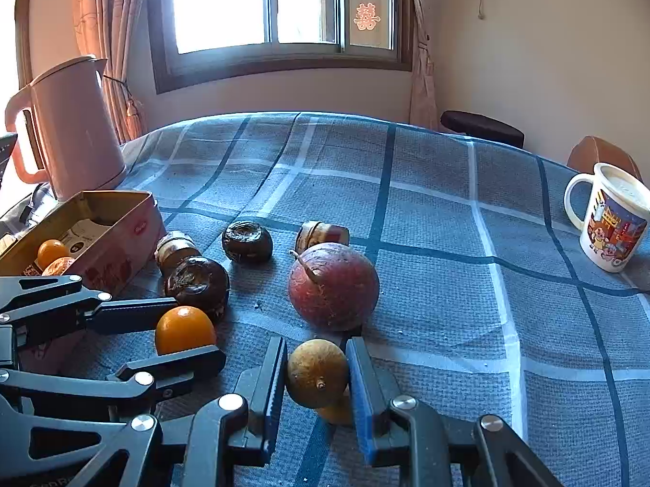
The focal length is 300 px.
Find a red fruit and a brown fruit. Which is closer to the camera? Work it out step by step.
Red fruit: pixel (333, 282), depth ≈ 14.5 cm
Brown fruit: pixel (316, 366), depth ≈ 10.3 cm
Comparison: 10.3 < 14.5
Closer to the camera: brown fruit
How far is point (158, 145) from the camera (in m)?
0.405
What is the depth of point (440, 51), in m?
1.736
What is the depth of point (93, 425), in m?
0.063
